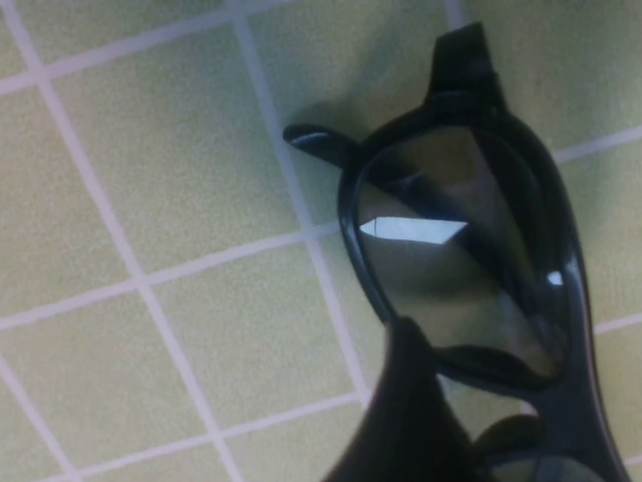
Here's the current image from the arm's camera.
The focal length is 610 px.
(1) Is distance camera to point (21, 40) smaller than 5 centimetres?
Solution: no
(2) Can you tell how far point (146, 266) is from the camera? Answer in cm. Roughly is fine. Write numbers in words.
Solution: thirteen centimetres
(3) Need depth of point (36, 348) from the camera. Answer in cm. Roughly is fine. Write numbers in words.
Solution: fourteen centimetres
